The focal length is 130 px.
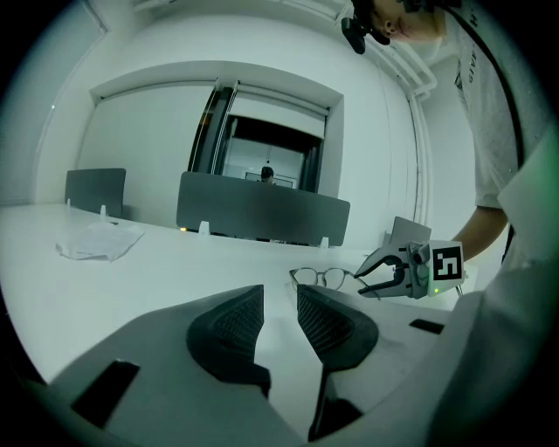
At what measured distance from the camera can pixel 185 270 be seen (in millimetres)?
244

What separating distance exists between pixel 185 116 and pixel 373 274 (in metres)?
1.29

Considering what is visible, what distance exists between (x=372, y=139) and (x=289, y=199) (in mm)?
851

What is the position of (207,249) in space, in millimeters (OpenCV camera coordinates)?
(-232, 86, 390)

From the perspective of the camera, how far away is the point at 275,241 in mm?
617

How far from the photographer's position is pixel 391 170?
84.8 cm

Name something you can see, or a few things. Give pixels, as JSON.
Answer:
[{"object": "glasses", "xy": [323, 278]}]

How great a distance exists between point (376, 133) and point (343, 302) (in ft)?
4.13

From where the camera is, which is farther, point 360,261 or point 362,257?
point 362,257

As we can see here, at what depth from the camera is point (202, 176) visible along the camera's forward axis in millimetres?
489

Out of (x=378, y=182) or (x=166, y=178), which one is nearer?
(x=166, y=178)

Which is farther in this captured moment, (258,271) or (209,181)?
(209,181)

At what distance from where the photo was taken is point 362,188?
0.77m

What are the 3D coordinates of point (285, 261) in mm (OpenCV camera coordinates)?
(18, 124, 409)

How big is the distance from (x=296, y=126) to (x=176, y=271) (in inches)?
41.70

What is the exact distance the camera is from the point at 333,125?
0.80 metres

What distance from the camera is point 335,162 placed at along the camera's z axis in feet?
2.50

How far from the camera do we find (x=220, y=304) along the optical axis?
0.208 feet
